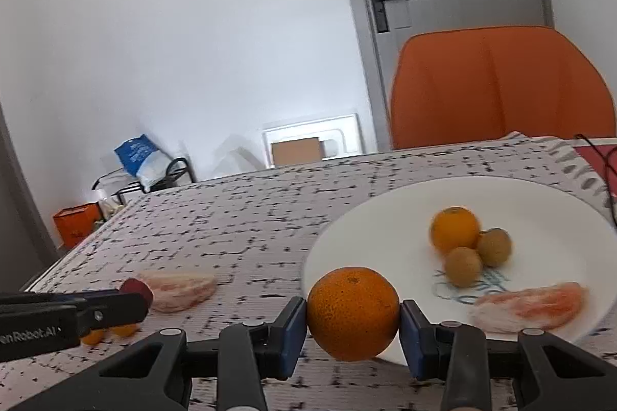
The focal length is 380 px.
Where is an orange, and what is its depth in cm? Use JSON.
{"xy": [353, 313], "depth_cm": 12.1}
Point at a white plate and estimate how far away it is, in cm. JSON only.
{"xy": [574, 231], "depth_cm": 23.2}
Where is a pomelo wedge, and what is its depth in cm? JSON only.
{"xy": [531, 308], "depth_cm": 18.2}
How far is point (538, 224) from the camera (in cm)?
25.9
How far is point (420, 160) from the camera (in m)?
0.470
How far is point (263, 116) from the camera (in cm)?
173.5
